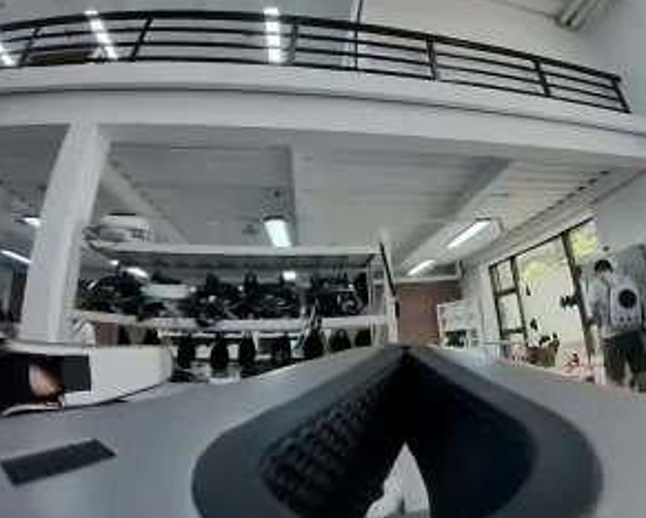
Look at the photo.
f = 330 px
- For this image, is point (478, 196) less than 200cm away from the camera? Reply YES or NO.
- NO.
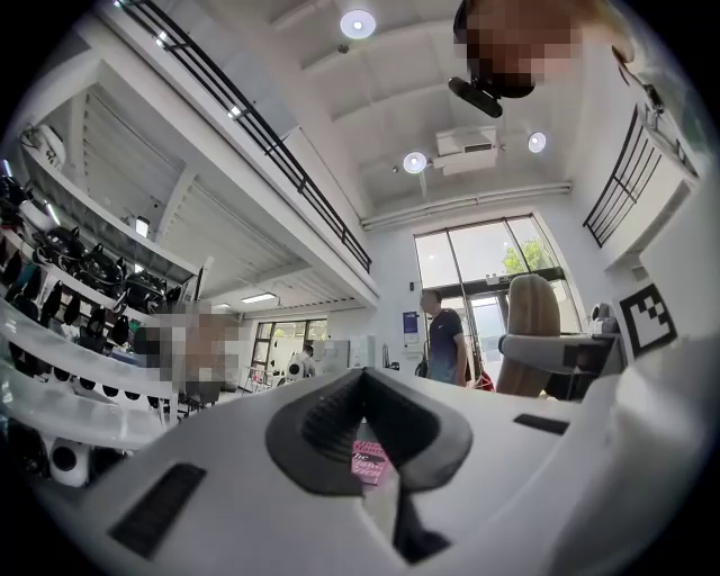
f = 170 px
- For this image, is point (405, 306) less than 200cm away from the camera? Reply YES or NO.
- NO.
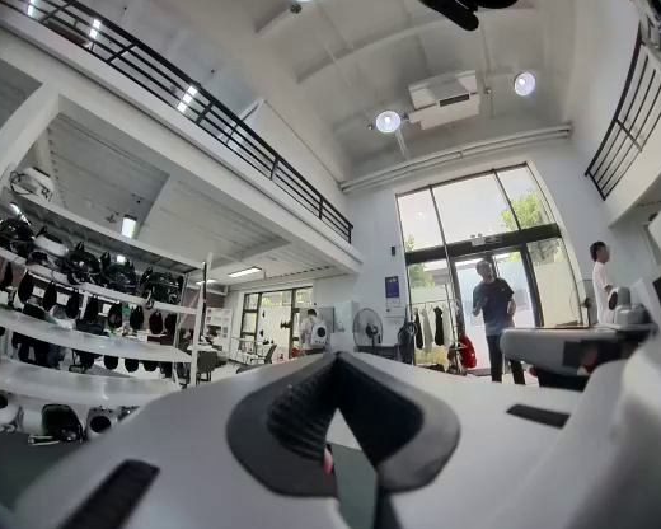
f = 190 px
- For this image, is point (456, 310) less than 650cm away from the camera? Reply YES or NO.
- YES.
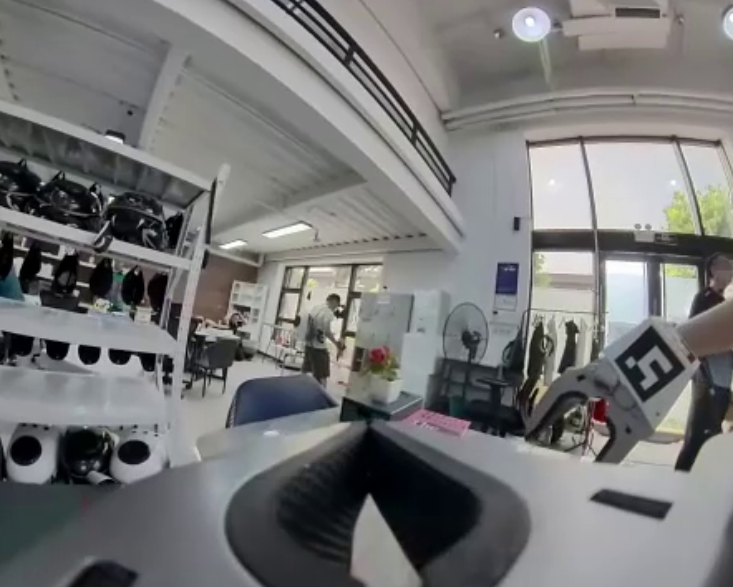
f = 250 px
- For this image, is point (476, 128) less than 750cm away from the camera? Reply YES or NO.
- YES.
